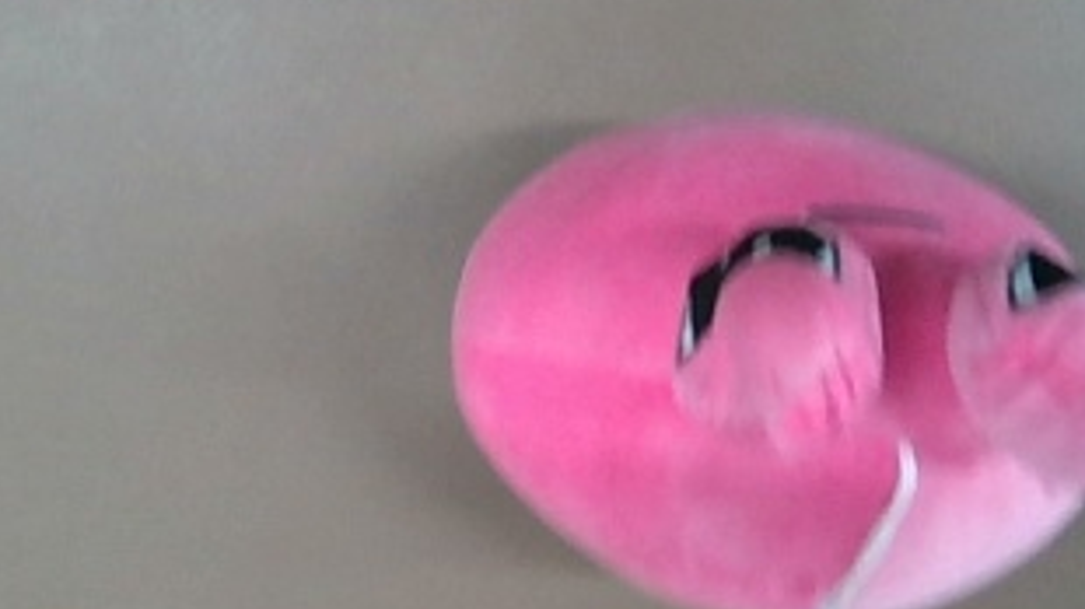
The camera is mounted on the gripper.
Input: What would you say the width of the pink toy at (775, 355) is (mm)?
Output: approx. 165 mm
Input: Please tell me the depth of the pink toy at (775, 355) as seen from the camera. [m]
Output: approx. 0.285 m
